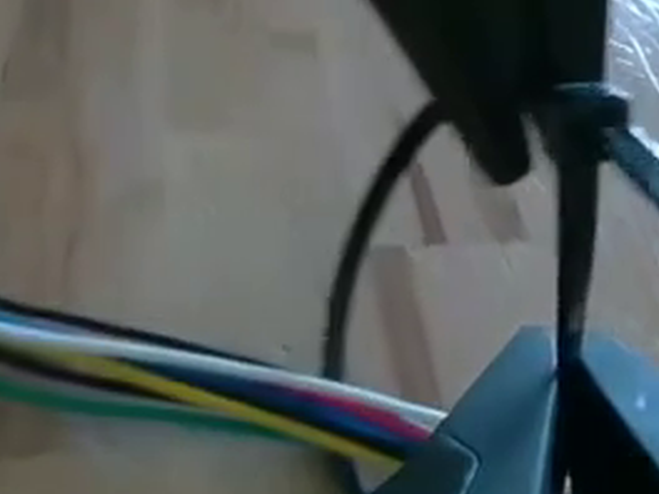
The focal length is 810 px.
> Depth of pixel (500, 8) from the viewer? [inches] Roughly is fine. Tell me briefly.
It's roughly 3 inches from the lens.
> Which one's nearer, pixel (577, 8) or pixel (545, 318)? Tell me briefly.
Pixel (577, 8), I think.
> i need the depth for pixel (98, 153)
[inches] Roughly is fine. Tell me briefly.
Close to 8 inches.
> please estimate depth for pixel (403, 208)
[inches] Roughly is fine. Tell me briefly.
I'd estimate 8 inches.
